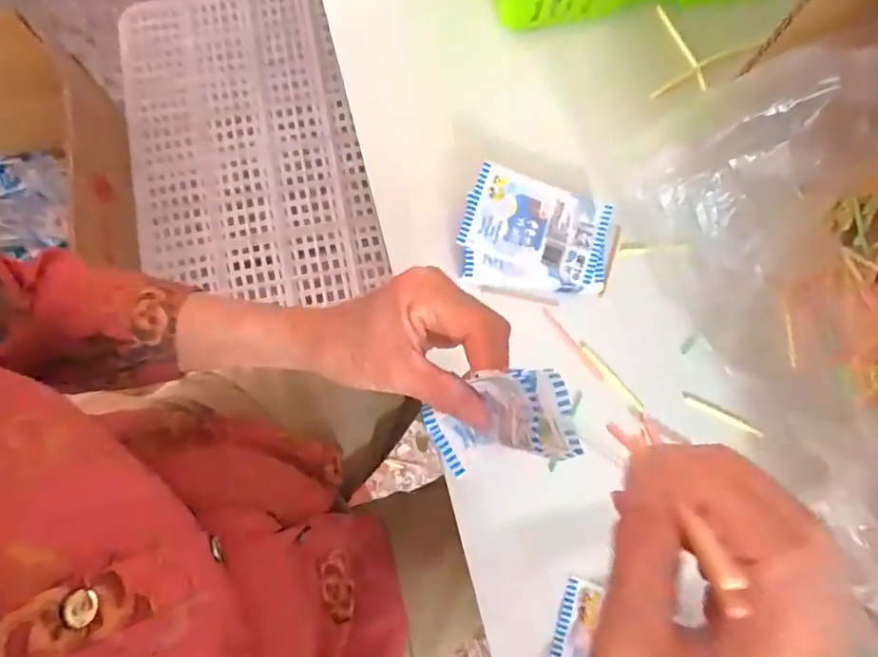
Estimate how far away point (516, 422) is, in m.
0.255
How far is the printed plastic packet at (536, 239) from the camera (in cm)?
40.6
